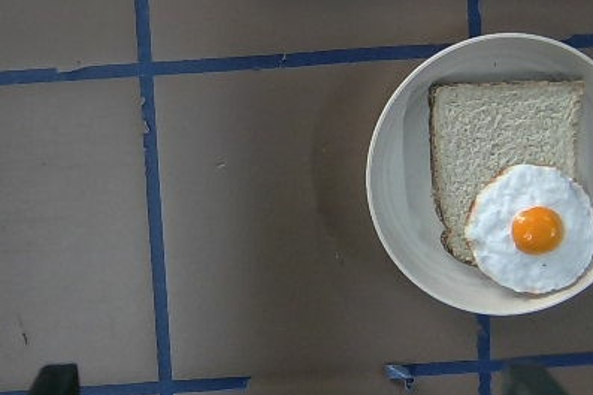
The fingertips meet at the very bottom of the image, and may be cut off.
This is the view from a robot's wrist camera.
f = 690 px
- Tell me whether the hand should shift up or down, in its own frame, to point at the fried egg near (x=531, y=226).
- Down.
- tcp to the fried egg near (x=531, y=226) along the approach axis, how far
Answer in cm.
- Approx. 32.0cm.
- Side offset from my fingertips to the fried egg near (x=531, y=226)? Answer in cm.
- Right by 19.4cm.
